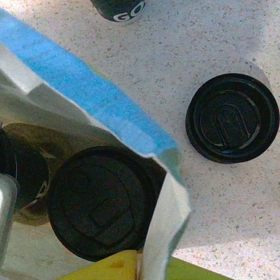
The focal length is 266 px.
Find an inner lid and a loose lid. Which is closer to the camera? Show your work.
Inner lid: at (98, 203), depth: about 19.4 cm
Loose lid: at (232, 118), depth: about 27.9 cm
Compare the depths: 19.4 < 27.9
Closer to the camera: inner lid
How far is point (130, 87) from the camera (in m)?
0.32
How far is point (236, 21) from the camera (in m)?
0.30
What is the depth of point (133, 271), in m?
0.07
